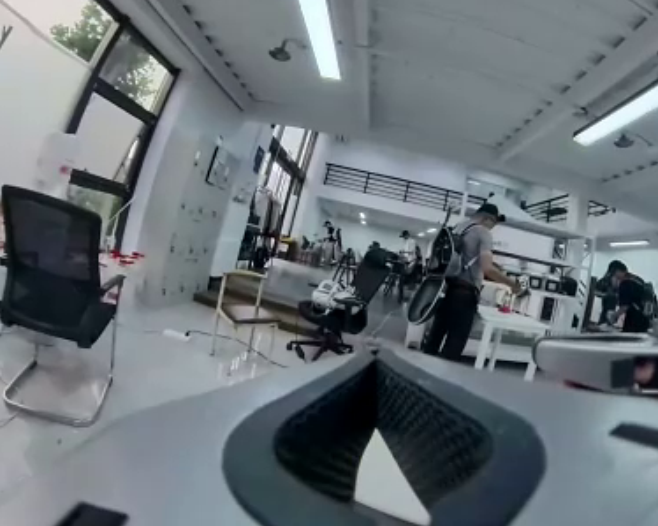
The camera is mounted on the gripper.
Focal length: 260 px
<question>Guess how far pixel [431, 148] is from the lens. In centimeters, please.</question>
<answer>The camera is 323 centimetres from pixel [431, 148].</answer>
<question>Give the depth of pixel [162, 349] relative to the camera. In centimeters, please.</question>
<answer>The camera is 193 centimetres from pixel [162, 349].</answer>
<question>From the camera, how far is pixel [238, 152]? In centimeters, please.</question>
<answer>That's 382 centimetres.</answer>
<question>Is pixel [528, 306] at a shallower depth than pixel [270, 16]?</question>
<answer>No.</answer>
